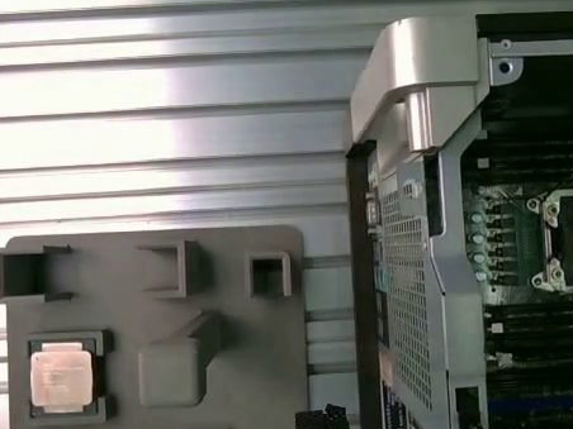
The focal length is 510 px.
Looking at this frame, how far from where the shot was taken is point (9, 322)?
0.367 meters

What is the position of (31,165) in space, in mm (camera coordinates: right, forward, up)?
(-193, 382, 37)

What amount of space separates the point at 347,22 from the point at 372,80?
0.157 meters

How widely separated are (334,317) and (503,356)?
121mm

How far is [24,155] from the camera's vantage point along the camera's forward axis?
382 mm

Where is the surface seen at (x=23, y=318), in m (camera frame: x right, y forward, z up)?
(-0.194, 0.368, -0.077)

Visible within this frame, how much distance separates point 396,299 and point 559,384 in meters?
0.160

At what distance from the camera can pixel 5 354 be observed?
371 millimetres

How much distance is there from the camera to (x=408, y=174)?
0.240 meters

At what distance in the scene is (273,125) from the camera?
1.265 feet

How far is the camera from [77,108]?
38.5cm

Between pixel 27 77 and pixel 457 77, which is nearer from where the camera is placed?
pixel 457 77

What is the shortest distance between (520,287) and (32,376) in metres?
0.353

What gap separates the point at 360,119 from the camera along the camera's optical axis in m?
0.299

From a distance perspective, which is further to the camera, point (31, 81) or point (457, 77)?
point (31, 81)

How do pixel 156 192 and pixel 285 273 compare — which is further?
pixel 156 192

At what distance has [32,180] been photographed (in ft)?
1.251

